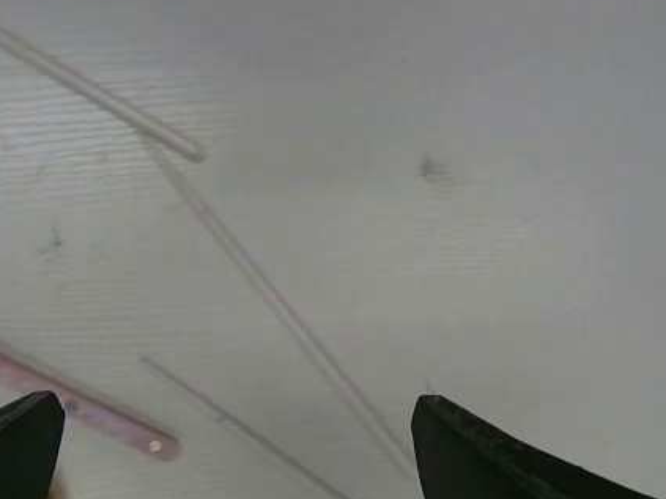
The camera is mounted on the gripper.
Query: How far apart sideways are the gripper tips and the sticks at 279,312, and in what direction?
Result: Right 16 mm
Query: how far forward along the gripper's pointing direction is the sticks at 279,312 relative to the finger tips
Result: 129 mm
